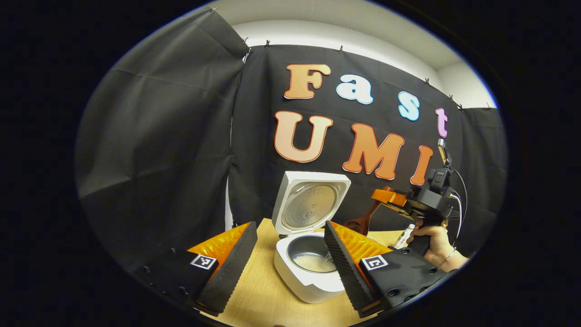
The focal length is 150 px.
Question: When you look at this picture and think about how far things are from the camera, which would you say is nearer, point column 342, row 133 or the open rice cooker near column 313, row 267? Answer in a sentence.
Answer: Of the two, point column 342, row 133 and the open rice cooker near column 313, row 267, the one nearest the camera is the open rice cooker near column 313, row 267.

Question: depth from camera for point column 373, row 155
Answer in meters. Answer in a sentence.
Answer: In this image, the depth of point column 373, row 155 is roughly 0.735 meters.

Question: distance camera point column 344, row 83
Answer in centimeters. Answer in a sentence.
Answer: The camera sees point column 344, row 83 at a depth of 72.4 centimeters.

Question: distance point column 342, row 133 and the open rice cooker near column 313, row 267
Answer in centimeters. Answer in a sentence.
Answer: The direct distance between point column 342, row 133 and the open rice cooker near column 313, row 267 works out to 74.7 centimeters.

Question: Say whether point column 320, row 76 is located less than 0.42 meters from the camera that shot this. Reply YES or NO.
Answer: NO.

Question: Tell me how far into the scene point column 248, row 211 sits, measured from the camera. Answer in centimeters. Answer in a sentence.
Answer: In this image, the depth of point column 248, row 211 is roughly 96.3 centimeters.

